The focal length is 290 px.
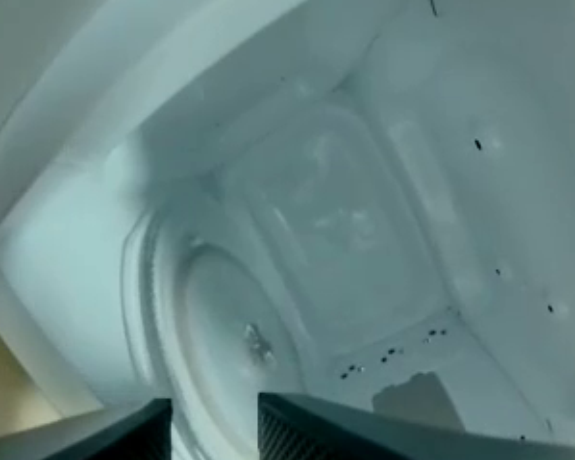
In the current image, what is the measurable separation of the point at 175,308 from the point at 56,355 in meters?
0.07

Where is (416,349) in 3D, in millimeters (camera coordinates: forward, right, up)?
(299, 143, -125)

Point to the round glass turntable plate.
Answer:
(249,337)

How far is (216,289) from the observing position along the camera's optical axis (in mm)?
199

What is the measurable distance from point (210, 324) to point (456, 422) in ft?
0.70

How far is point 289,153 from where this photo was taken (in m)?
0.29

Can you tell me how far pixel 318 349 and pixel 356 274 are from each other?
0.10 meters

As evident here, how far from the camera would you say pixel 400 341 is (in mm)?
320

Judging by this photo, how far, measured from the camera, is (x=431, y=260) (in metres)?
0.31

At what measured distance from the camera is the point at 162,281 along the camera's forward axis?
0.471ft

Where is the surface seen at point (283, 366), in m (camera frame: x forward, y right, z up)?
(0.242, 0.000, -0.120)

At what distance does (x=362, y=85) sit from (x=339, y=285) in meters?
0.20

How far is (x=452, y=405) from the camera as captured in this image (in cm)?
21.6

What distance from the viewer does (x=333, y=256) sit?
0.32 meters

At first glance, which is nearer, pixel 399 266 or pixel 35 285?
pixel 35 285

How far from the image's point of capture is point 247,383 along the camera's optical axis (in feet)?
0.58

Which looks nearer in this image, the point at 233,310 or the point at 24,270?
the point at 24,270

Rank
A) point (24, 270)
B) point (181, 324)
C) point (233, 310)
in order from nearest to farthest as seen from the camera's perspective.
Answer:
point (24, 270) → point (181, 324) → point (233, 310)
